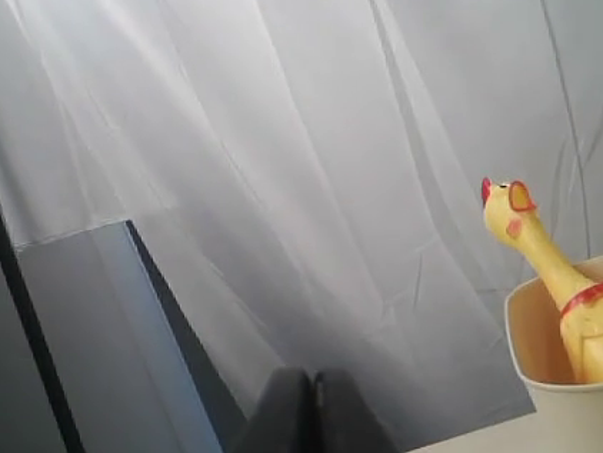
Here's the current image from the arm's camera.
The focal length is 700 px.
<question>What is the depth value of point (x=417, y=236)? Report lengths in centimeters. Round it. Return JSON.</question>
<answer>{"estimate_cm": 84}</answer>
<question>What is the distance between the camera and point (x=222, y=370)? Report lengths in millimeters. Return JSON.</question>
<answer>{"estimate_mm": 1009}</answer>
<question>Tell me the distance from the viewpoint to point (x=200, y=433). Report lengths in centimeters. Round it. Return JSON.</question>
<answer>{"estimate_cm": 115}</answer>
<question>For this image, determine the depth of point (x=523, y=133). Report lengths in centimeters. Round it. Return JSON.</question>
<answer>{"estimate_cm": 80}</answer>
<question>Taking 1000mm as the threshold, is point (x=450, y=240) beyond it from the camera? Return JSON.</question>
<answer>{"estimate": false}</answer>
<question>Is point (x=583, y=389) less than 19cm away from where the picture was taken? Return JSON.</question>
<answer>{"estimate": false}</answer>
